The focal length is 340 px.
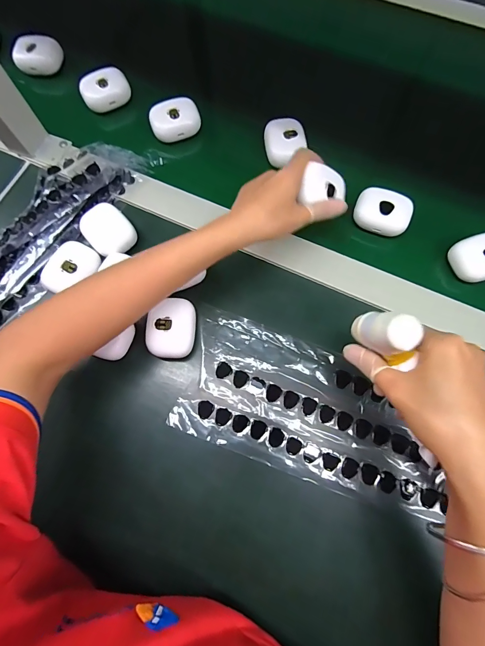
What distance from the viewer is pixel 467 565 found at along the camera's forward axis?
0.21m

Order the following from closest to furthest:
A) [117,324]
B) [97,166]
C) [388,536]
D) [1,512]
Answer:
[1,512], [117,324], [388,536], [97,166]

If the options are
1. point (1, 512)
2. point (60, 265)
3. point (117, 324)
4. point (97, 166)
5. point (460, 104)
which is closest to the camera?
point (1, 512)

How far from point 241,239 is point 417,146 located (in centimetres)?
55.7

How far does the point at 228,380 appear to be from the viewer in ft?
1.10

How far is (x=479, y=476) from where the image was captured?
0.634 ft

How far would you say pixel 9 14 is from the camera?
49.2 centimetres

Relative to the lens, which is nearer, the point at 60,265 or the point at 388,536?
the point at 388,536

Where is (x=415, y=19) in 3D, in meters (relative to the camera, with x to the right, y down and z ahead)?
(0.282, -0.495, 0.548)

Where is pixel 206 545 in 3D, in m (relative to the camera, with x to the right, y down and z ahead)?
(-0.032, 0.197, 0.298)

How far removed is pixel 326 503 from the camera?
306mm

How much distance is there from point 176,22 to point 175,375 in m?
0.69

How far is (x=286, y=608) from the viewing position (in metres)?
0.28

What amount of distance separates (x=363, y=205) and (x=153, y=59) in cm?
57.2

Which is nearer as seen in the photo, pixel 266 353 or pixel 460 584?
pixel 460 584

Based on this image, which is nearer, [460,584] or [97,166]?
[460,584]

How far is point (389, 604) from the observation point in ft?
0.94

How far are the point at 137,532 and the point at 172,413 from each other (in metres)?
0.10

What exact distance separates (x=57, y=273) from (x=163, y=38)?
0.58m

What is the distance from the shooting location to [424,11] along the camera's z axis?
0.54 metres

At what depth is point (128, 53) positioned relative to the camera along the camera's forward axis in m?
0.63

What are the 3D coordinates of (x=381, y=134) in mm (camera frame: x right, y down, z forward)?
(276, -376, 672)

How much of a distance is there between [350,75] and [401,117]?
0.12 metres
